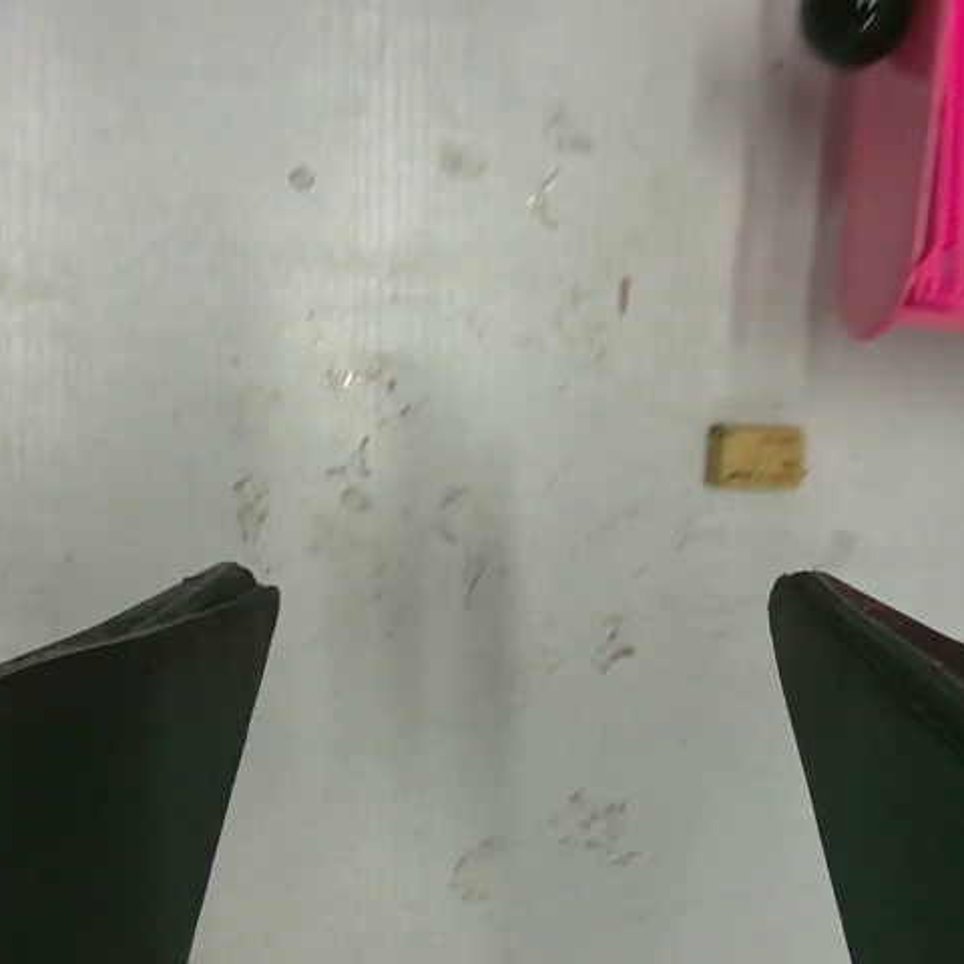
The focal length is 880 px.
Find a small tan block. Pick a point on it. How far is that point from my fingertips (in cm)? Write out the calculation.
Where the fingertips would meet: pixel (518, 588), depth: about 14.9 cm
Small tan block: pixel (758, 452), depth: about 30.4 cm
Ahead = object depth - fingertip depth = 30.4 - 14.9 = 15.5 cm
Right of the fingertips: about 8.0 cm
Down from the fingertips: about -2.8 cm
Straight-line distance = sqrt(ahead^2 + right^2 + down^2) = sqrt(15.5^2 + 8.0^2 + (-2.8)^2) = 17.7 cm
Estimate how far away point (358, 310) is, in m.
0.274
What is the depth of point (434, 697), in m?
0.297
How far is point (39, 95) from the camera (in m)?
0.242
